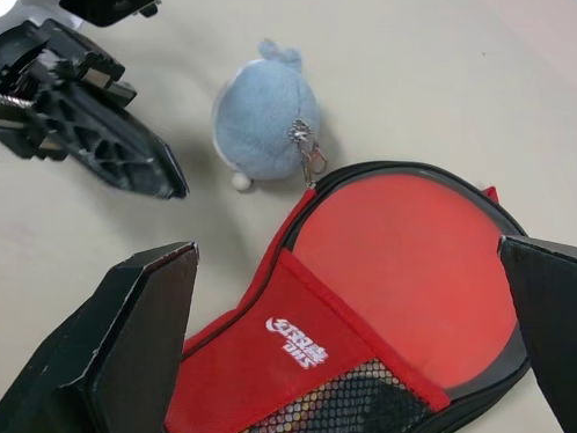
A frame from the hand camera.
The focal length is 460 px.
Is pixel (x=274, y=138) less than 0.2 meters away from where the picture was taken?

No.

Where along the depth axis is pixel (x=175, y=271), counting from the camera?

Approximately 9.0 centimeters.

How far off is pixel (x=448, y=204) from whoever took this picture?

Approximately 33.0 centimeters.

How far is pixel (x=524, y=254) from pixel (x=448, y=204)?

Approximately 25.0 centimeters.

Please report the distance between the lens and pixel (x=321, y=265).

Approximately 28.3 centimeters.

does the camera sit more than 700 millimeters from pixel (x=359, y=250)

No.

